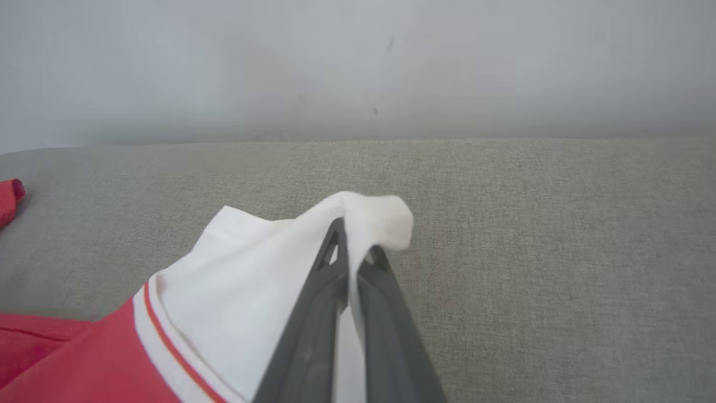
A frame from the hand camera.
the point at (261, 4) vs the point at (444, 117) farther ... The point at (444, 117).
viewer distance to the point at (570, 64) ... 0.266 m.
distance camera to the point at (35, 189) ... 0.298 m.
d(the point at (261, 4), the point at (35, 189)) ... 0.304 m.
